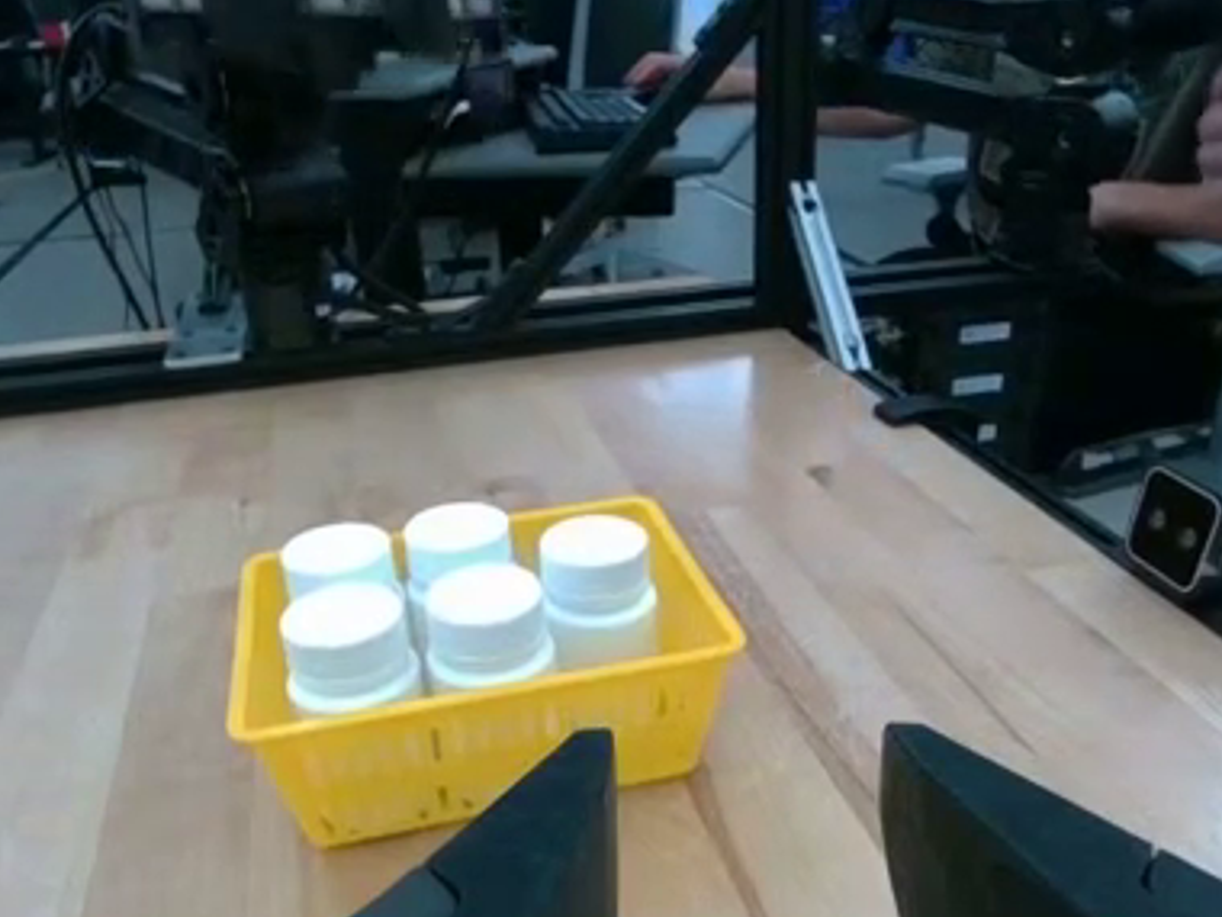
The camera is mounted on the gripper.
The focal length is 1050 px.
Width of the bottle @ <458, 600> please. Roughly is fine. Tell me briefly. roughly 4 cm
